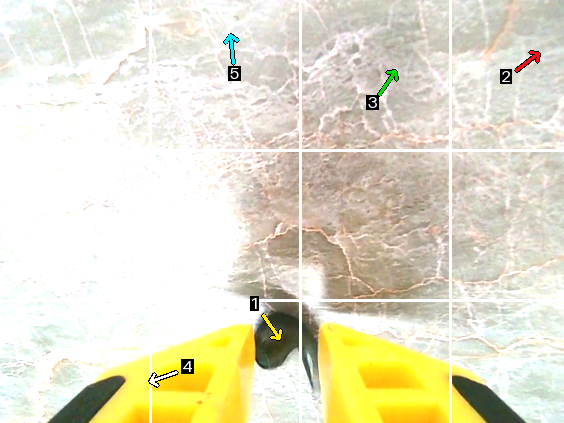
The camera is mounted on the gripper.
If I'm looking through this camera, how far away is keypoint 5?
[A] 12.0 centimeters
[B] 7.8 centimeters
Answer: B
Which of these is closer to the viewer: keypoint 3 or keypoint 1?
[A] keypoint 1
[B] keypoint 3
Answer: B
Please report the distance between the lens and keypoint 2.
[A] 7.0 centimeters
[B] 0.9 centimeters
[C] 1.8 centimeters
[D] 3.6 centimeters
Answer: A
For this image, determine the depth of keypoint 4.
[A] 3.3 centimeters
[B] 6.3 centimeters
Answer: B
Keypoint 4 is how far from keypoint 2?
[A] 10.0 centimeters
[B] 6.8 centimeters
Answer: A
